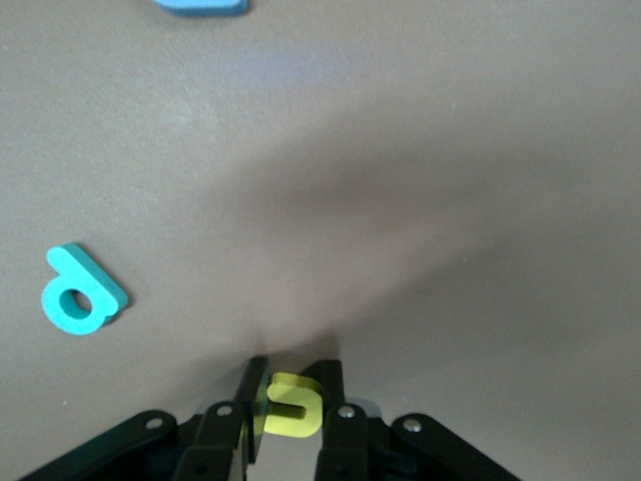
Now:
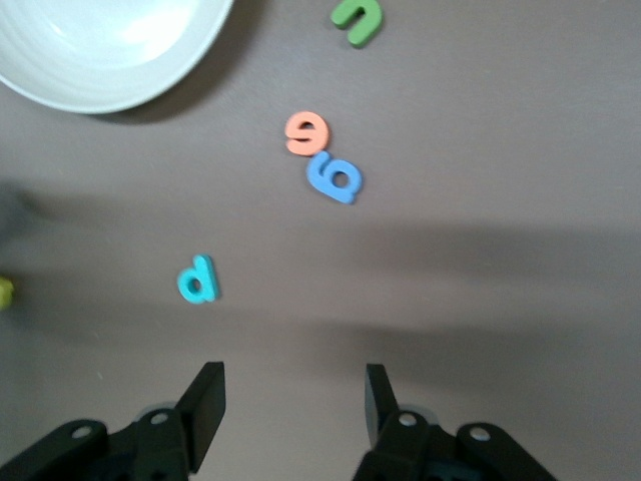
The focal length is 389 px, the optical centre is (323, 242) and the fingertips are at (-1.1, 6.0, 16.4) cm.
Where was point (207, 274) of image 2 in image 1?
[87, 272]
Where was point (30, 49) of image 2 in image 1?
out of view
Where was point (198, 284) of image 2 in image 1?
[82, 297]
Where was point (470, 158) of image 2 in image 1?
out of view
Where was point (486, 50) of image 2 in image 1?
out of view
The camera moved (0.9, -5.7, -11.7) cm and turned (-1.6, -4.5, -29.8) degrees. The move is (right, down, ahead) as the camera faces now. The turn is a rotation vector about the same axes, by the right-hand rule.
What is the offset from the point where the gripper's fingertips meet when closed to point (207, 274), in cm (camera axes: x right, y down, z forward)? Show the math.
Match in image 1: (87, 272)
Lens distortion: small
Without the rotation = (87, 272) rotated by (1.6, 4.5, 29.8) degrees = (143, 152)
Parallax in y = 152 - 274 = -122 px
Pixels from centre = 152 - 242 = -90 px
Depth = (focal length × move down - pixels from centre × move ahead) / parallax = (389 × (-5.7) - (-90) × (-11.7)) / (-122) = (-2217.3 - 1053) / (-122) = -3270.3 / (-122) = 26.8 cm
Right of the camera = (x - centre x) × depth / focal length = (207 - 323) × 26.8 / 389 = -8.0 cm
Down from the camera = (y - centre y) × depth / focal length = (274 - 242) × 26.8 / 389 = 2.2 cm
From the fingertips = (right, down, depth) - fingertips = (-8.0, 2.2, 26.8) - (-1.1, 6.0, 16.4) = (-6.9, -3.8, 10.4) cm
Between the fingers? no
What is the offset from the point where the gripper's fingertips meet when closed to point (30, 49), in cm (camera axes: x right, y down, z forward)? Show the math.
Match in image 1: out of view, so can't triangulate
Estimated depth ≈ 24.4 cm
Right of the camera ≈ -18.6 cm
Down from the camera ≈ -12.2 cm
From the fingertips = (right, down, depth) - fingertips = (-18.6, -12.2, 24.4) - (-1.1, 6.0, 16.4) = (-17.5, -18.2, 8.0) cm
Between the fingers? no
